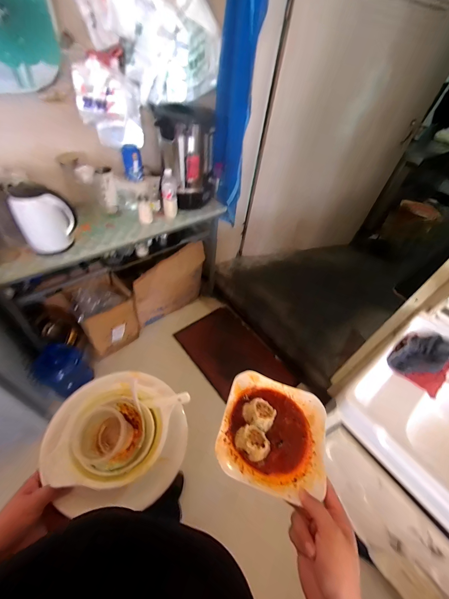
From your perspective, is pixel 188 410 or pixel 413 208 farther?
pixel 413 208

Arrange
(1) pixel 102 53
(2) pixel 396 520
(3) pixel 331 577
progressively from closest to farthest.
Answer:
(3) pixel 331 577 < (2) pixel 396 520 < (1) pixel 102 53

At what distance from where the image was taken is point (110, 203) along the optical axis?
1365 millimetres

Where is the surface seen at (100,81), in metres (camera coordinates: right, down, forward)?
(-0.537, -0.942, 1.060)

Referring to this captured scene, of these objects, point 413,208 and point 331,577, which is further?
point 413,208

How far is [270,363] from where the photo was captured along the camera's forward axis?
174.9cm

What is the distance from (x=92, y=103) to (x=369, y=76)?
1.491 metres

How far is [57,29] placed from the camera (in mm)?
908

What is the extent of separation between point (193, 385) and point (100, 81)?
1813 mm

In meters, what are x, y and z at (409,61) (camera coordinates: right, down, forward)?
(1.025, -1.318, 1.355)

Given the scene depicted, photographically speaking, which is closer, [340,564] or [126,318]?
[340,564]

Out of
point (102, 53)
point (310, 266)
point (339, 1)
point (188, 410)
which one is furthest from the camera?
point (310, 266)

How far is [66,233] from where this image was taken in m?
1.064

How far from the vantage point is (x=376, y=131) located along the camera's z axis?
1.621 m

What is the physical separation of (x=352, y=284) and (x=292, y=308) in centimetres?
47.1

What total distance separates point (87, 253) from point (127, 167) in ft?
1.672

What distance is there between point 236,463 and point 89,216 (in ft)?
4.562

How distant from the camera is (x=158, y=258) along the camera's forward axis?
4.915 feet

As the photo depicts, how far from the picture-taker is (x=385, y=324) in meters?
0.996

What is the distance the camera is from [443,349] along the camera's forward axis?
30.94 inches

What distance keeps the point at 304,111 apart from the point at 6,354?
1.968 metres

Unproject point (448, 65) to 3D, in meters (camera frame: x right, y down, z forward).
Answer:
(1.278, -1.333, 1.394)

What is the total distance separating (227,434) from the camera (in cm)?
38.7
